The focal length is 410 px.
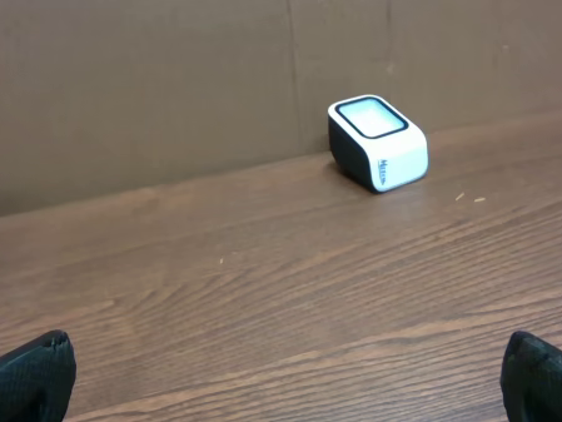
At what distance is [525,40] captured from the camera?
0.633 meters

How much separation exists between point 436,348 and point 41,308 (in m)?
0.359

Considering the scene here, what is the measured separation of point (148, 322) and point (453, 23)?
58.4 centimetres

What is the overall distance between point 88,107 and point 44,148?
0.089m

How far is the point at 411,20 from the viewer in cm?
58.7

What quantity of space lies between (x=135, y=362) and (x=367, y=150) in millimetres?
335

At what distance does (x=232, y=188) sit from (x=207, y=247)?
0.145 metres

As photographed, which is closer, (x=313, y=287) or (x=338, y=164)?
(x=313, y=287)

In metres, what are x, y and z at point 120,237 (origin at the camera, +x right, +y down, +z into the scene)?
(-0.195, 0.032, 0.494)

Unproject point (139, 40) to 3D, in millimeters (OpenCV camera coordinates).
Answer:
(-187, -224, 534)

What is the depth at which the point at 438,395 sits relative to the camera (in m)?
0.265

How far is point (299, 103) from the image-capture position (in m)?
0.612

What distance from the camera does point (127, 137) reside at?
1.931 feet

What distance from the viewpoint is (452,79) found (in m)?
0.641

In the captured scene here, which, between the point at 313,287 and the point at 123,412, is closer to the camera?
the point at 123,412

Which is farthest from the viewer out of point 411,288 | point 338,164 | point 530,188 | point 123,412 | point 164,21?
point 338,164

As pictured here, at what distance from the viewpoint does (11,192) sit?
0.594m

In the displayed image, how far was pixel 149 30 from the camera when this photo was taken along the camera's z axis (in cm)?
53.0

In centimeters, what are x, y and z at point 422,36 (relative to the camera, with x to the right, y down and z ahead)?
(21.0, -25.9, 60.0)

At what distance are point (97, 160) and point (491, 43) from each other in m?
0.626

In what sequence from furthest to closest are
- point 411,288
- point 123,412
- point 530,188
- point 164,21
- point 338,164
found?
point 338,164 > point 164,21 > point 530,188 > point 411,288 > point 123,412

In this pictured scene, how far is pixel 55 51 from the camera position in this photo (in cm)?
52.2

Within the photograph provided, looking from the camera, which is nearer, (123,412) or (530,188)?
(123,412)
